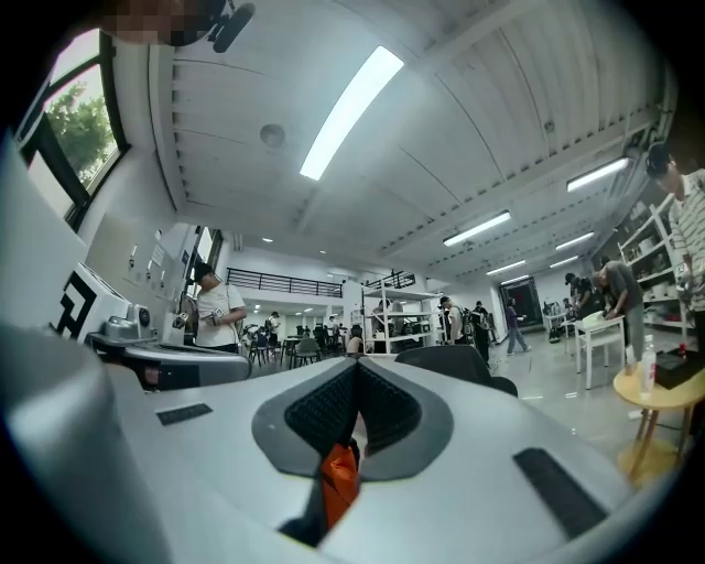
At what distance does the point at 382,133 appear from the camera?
51.75 inches

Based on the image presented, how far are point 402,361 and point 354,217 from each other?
242.6 centimetres

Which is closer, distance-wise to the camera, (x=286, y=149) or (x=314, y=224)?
(x=286, y=149)

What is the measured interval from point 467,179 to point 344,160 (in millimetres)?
1644

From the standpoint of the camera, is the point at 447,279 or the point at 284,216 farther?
the point at 447,279

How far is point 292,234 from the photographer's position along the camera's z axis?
2.655 meters

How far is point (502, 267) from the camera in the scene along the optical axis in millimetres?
3805

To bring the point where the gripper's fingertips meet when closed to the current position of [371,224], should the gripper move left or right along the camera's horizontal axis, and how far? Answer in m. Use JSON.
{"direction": "right", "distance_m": 0.299}

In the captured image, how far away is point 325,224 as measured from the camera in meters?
2.750

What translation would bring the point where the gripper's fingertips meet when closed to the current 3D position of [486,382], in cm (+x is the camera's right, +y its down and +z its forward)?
(41.6, 27.6, 27.8)

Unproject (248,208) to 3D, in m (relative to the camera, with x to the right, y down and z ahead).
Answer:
(-1.641, -1.058, 2.200)

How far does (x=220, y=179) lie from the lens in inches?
62.42

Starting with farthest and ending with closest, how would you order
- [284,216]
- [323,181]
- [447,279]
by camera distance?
[447,279] > [284,216] > [323,181]

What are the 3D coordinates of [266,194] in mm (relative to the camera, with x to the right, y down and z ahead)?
(-1221, -1140, 1987)

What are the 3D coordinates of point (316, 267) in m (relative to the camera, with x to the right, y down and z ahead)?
(-1.282, -0.343, 5.478)

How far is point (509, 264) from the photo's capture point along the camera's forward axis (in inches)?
143.90

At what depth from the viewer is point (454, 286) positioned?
4666 millimetres

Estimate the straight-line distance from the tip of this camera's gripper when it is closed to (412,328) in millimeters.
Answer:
3392

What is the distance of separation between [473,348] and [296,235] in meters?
2.798

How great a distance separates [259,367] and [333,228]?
365.7cm

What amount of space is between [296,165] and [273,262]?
13.561ft

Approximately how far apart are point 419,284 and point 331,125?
4136 millimetres

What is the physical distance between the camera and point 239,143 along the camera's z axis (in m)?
1.229

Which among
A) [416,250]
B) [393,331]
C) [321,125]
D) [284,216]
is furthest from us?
[416,250]

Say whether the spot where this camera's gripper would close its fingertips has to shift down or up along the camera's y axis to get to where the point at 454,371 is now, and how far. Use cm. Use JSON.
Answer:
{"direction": "down", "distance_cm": 26.5}

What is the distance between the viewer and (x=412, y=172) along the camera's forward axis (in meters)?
1.765
